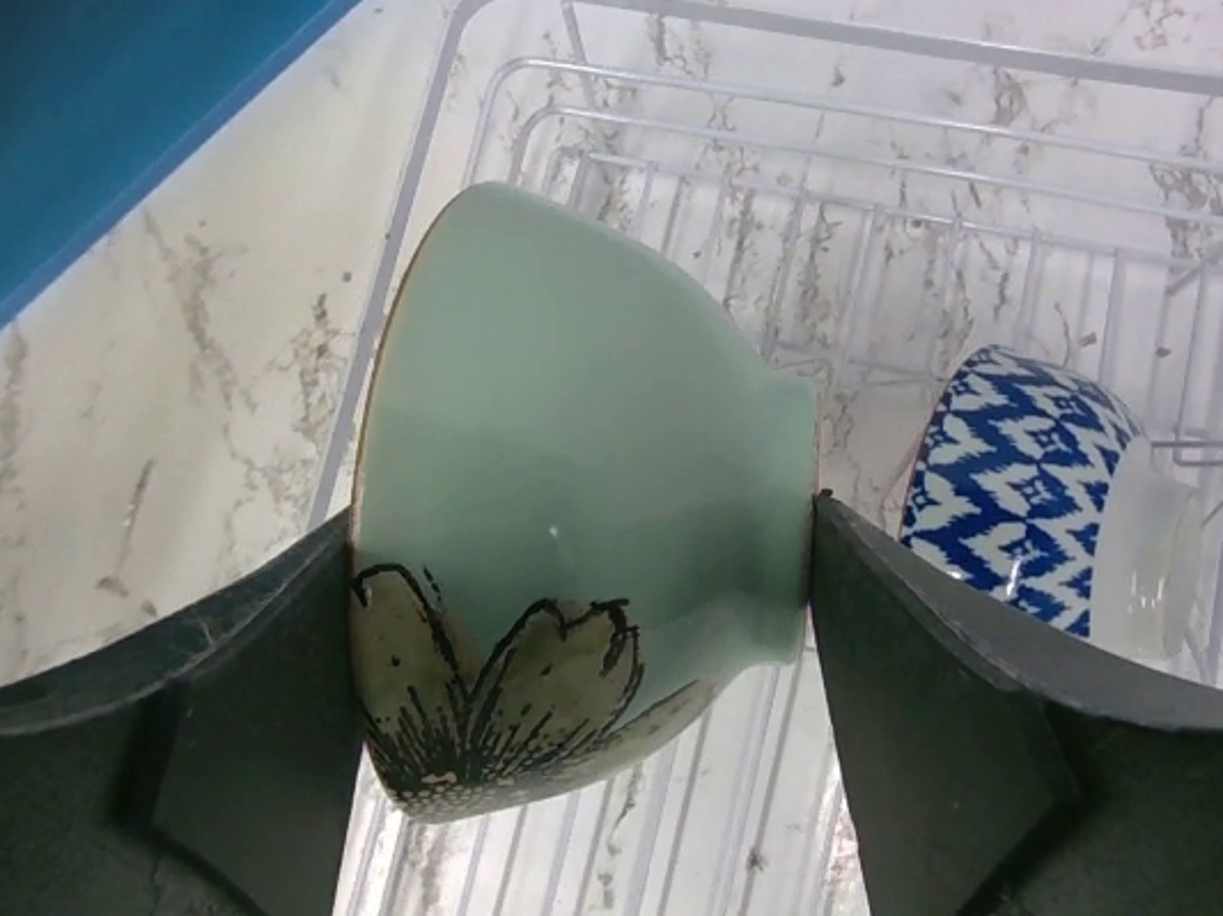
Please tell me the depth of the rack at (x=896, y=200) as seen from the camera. I'd estimate 369 mm.
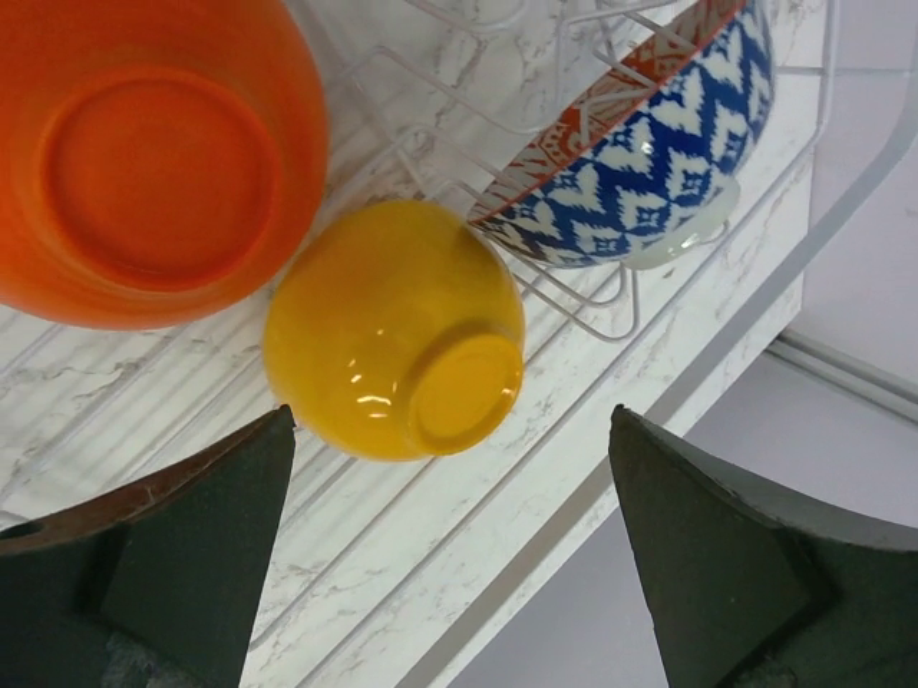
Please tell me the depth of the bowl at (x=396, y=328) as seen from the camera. I'd estimate 188 mm.
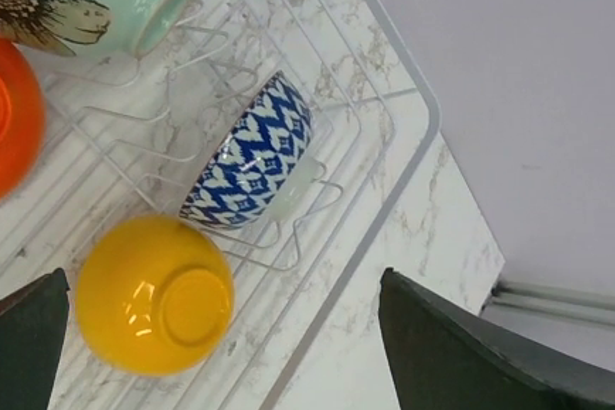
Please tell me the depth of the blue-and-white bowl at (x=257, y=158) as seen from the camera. I'd estimate 319 mm.
